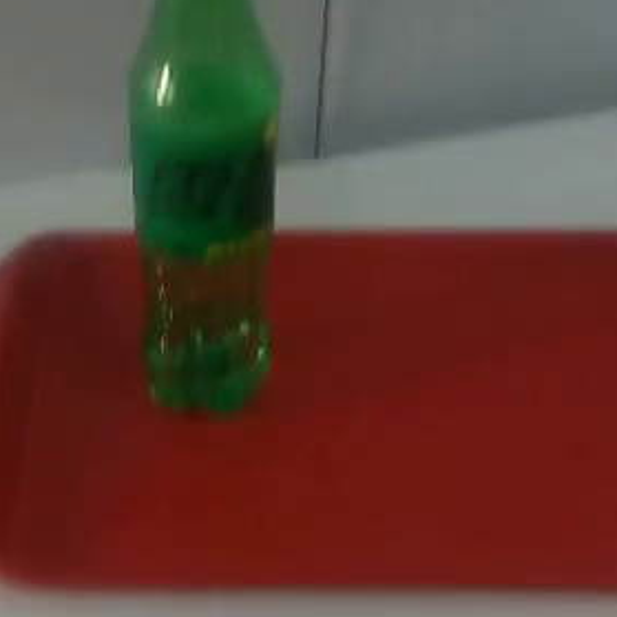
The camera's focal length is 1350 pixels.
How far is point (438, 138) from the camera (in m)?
0.82
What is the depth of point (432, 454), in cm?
61.2
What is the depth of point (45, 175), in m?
0.79
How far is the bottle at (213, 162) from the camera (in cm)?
54.2
